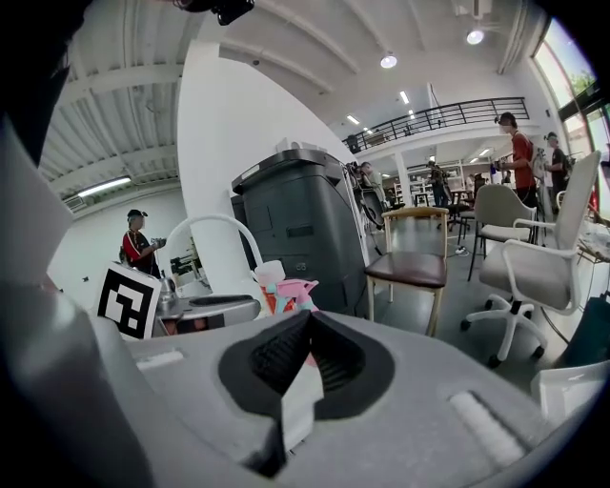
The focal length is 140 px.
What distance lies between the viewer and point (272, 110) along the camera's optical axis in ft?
5.675

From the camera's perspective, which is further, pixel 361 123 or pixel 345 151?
pixel 361 123

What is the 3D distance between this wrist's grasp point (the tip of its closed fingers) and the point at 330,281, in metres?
0.539

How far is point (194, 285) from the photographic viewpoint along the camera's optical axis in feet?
2.710

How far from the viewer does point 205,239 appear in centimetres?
63.9

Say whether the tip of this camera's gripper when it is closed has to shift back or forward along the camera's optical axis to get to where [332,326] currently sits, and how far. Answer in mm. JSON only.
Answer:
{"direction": "back", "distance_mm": 25}

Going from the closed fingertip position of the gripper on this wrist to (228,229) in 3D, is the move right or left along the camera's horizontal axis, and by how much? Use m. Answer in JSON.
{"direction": "left", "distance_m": 0.425}

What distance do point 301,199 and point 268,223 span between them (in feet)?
0.703

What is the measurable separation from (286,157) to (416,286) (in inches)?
29.49

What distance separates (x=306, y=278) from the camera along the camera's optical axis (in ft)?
2.136

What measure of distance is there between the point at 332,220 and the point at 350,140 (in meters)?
6.111

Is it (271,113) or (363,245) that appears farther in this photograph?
(271,113)

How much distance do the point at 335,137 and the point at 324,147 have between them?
775mm

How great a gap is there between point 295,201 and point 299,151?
19.9 cm

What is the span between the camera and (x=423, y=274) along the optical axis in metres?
0.549

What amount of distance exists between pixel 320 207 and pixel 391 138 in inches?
230.07

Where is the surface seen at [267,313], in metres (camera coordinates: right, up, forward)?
(-0.139, -0.250, 0.460)

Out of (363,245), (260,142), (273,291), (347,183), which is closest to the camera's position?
(273,291)

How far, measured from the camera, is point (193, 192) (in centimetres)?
59.0

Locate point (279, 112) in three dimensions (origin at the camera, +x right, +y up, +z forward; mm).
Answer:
(-446, 2053, 1837)

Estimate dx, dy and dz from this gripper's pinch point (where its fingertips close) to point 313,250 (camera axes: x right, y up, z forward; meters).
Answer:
(0.030, 0.015, 0.494)

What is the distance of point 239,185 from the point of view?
0.658m

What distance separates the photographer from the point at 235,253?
2.481 ft

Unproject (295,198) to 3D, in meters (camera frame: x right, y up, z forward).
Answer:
(-0.048, 0.174, 0.574)

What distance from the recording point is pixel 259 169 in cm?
53.7

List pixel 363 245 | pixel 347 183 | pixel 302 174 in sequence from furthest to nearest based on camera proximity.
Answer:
pixel 363 245 > pixel 347 183 > pixel 302 174

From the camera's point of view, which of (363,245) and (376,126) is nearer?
(363,245)
